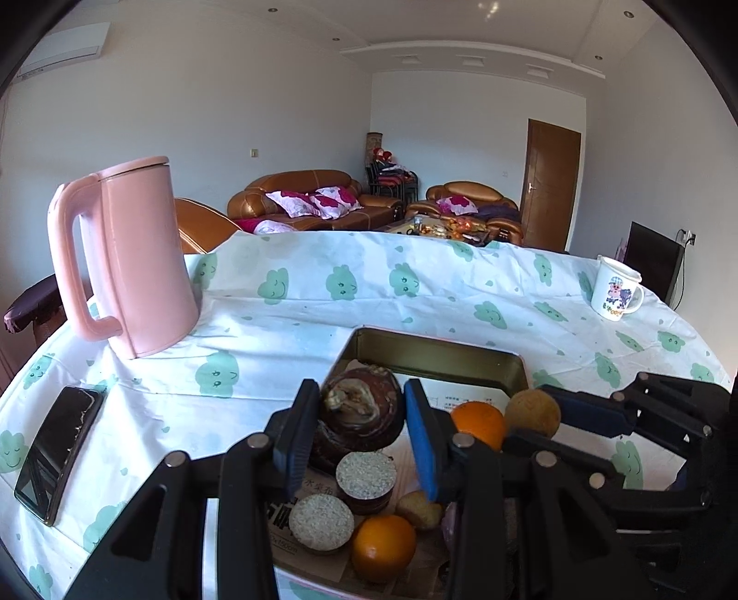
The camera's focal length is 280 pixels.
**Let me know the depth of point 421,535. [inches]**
5.0

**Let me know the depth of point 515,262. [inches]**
17.3

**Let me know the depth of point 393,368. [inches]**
10.4

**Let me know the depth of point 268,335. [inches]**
11.3

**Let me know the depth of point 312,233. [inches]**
17.3

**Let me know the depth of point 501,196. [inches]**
134.7

